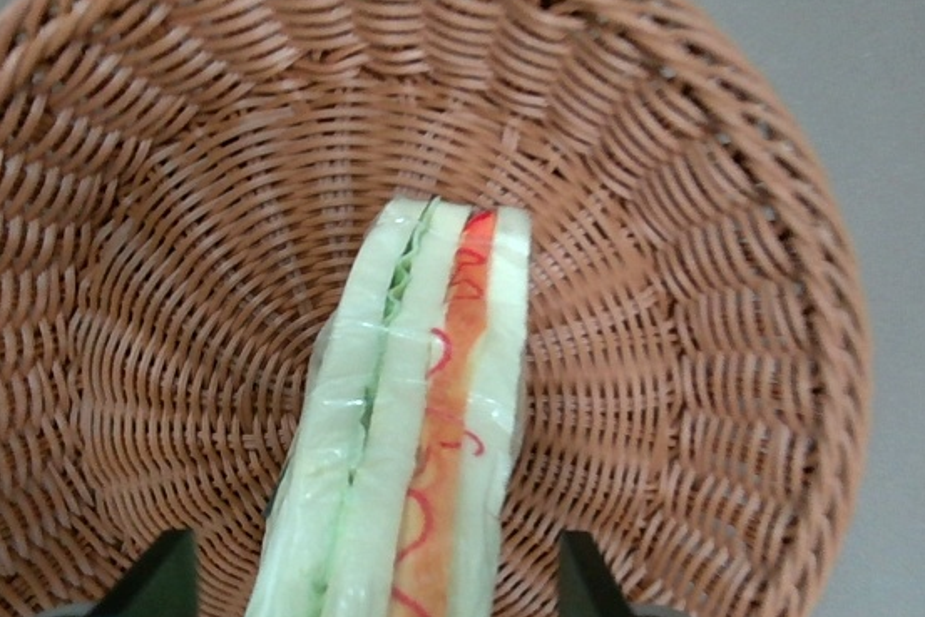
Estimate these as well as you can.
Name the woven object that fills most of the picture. A brown wicker basket
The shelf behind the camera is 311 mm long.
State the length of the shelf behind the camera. 311 mm
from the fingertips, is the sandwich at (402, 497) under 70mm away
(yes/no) yes
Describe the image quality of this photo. The photo is evenly lit but somewhat soft and grainy, with the dark shapes at the bottom edge out of focus.
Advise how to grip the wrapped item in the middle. Gently, by its sides, without squashing it
